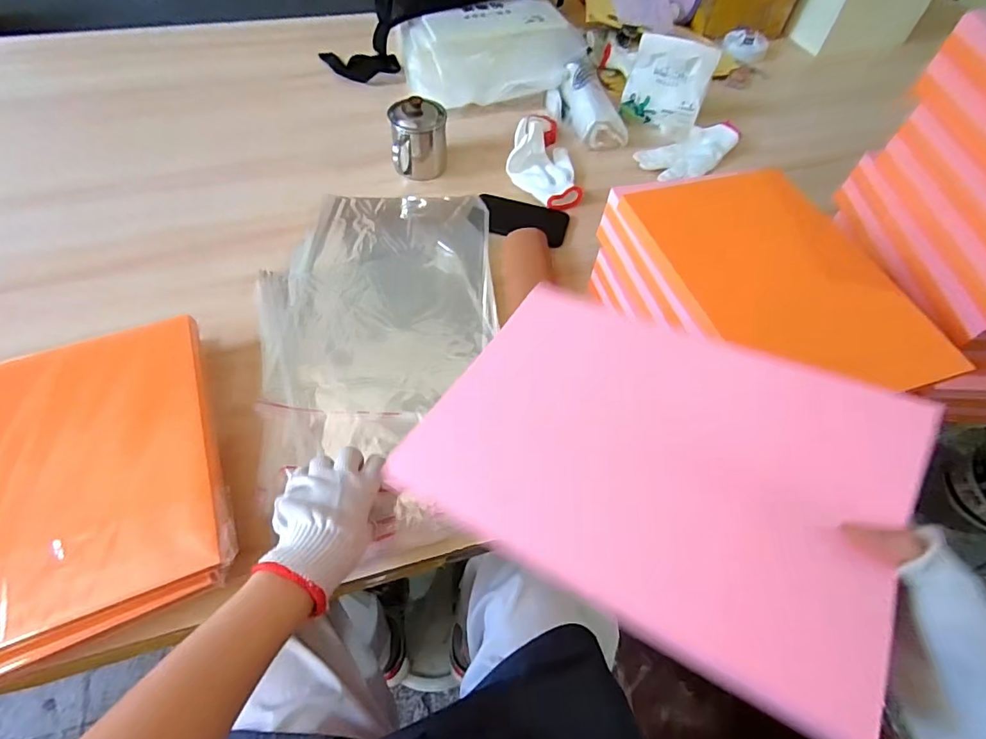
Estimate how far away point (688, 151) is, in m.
0.832
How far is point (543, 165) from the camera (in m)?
0.788
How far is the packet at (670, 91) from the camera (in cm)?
85.7
